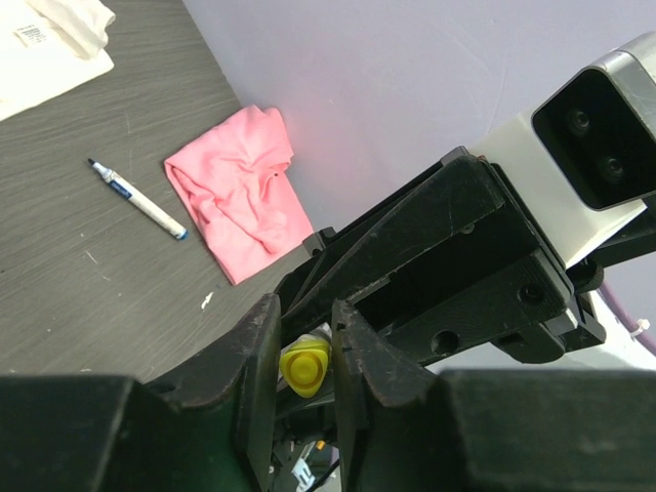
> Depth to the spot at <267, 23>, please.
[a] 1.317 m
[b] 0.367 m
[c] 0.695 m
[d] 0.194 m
c
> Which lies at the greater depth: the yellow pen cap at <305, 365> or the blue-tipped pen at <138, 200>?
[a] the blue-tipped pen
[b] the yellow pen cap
a
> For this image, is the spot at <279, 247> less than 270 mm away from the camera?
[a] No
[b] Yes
a
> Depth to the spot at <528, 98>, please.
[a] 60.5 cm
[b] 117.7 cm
a
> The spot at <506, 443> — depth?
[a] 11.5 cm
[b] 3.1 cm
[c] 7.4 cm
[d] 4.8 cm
b
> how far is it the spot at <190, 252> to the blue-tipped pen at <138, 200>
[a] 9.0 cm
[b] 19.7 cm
a
